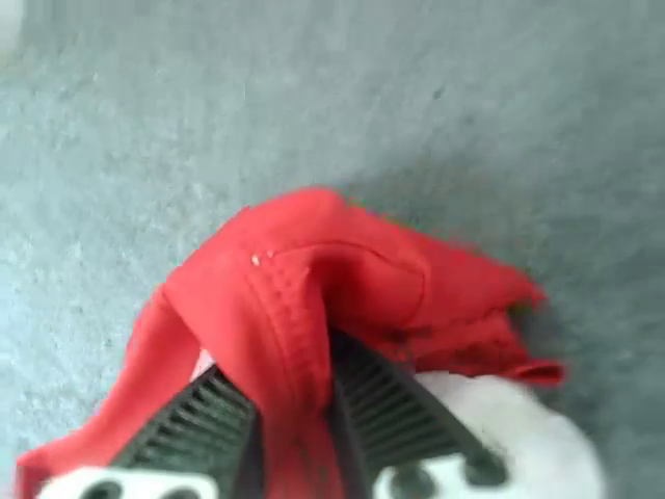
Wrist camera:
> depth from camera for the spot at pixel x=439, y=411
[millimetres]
92 millimetres
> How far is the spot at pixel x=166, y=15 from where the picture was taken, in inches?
12.7 inches
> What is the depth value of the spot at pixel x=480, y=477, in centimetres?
7.2 centimetres
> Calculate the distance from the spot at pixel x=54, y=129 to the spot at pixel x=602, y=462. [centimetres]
38.7 centimetres
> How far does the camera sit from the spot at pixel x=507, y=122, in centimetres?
23.9 centimetres
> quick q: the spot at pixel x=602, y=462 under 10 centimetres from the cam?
no
